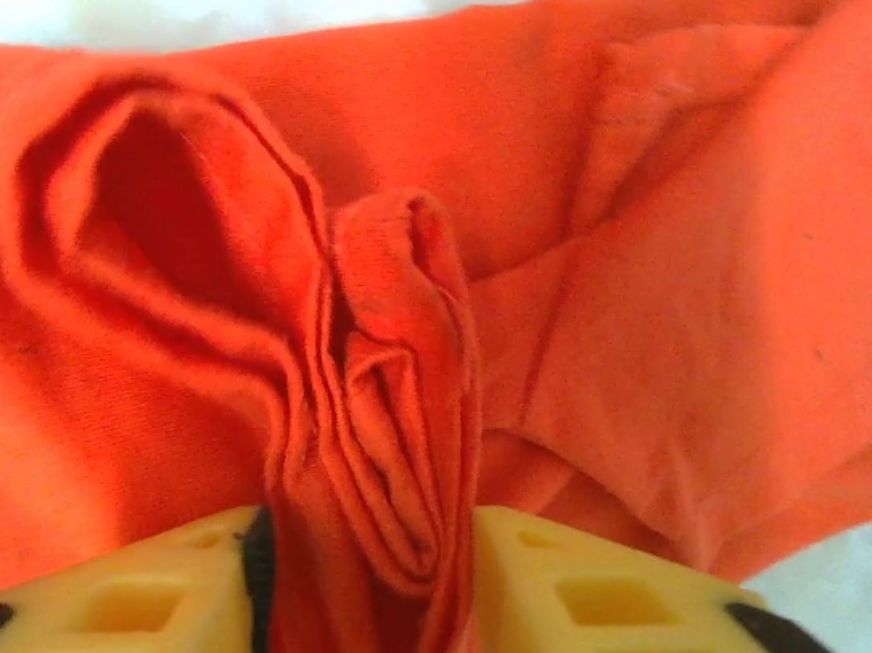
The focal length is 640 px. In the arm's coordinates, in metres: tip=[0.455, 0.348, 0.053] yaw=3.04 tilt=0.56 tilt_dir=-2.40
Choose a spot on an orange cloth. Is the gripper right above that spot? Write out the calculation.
Orange cloth: at (391, 390)
Going straight down, the gripper lands at: (343, 512)
Error right in the picture ≈ 0.009 m
Error up in the picture ≈ 0.020 m
Picture right, in the arm's axes = (cos(yaw), sin(yaw)) = (cos(3.04), sin(3.04)) = (-0.995, 0.101)
Picture up, in the arm's axes = (-sin(yaw), cos(yaw)) = (-0.101, -0.995)
Move = error right × picture right + error up × picture up = 0.009 × (-0.995, 0.101) + 0.020 × (-0.101, -0.995) = (-0.011, -0.019) m
New position = tip + move = (0.455, 0.348) + (-0.011, -0.019) = (0.444, 0.329) m
Length of the move = √((-0.011)² + (-0.019)²) = 0.022 m
Lined up (within 0.02 m)? 0.022 ≥ 0.02, so no
